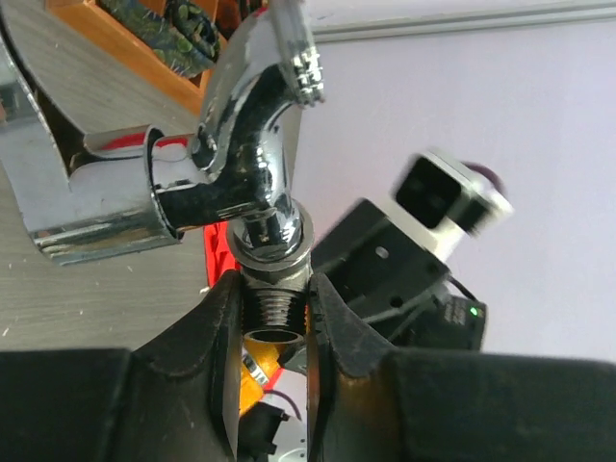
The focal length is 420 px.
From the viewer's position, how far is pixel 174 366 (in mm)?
67

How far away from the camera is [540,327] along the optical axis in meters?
0.749

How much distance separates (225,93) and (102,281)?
40.2 cm

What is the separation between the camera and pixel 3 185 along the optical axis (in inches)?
12.69

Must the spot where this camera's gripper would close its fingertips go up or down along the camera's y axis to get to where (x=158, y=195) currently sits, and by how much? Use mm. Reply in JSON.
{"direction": "up", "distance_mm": 27}

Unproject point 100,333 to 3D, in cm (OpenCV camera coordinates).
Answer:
(-22.6, 11.2, 43.5)

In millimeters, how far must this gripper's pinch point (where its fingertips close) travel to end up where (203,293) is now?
498

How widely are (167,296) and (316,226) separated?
16.54 inches

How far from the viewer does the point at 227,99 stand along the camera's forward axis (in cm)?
9.6

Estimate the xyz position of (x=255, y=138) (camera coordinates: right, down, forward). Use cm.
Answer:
(-1.3, -2.2, 9.9)

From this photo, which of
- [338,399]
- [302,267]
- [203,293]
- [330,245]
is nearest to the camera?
[338,399]

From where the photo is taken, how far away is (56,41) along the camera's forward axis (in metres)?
0.355

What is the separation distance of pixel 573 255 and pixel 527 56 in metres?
0.378

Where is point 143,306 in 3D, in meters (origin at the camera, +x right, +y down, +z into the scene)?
(-0.202, 0.093, 0.497)

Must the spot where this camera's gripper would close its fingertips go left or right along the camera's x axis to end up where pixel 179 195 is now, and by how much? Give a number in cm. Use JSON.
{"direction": "left", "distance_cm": 1.8}

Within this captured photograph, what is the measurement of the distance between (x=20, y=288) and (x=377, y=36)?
82.7cm

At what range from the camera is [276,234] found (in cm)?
11.8

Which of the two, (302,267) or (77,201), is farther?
(302,267)

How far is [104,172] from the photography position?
0.097 meters

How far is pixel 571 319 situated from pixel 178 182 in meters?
0.813

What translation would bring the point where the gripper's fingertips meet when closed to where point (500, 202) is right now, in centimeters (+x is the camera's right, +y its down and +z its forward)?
(13.6, -3.7, 12.5)

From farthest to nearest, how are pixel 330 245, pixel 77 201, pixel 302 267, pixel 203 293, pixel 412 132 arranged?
pixel 412 132 > pixel 203 293 > pixel 330 245 > pixel 302 267 > pixel 77 201

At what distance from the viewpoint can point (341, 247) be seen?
0.254 m

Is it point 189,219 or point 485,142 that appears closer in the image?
point 189,219

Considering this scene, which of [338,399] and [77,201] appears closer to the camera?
[338,399]

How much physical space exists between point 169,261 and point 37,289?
0.189m

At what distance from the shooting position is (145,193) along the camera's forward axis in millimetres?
98
